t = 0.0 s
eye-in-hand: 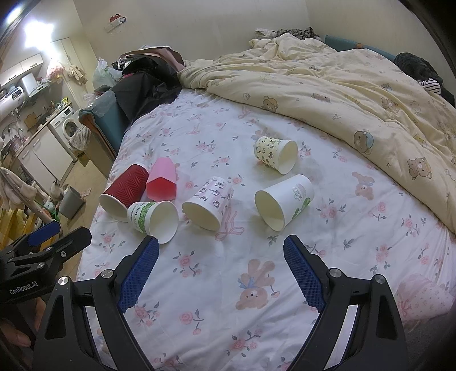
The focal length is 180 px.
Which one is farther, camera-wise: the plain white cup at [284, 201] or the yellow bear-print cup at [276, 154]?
The yellow bear-print cup
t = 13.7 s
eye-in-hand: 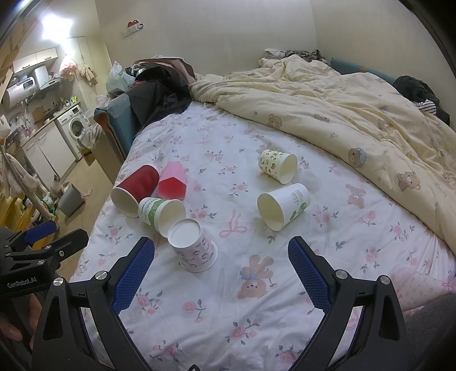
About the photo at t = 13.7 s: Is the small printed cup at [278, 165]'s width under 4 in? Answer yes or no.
Yes
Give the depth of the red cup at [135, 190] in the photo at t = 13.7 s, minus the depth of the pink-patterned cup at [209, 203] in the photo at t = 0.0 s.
3.3 in
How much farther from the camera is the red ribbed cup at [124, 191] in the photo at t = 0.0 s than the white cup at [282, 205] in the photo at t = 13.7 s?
2.4 in
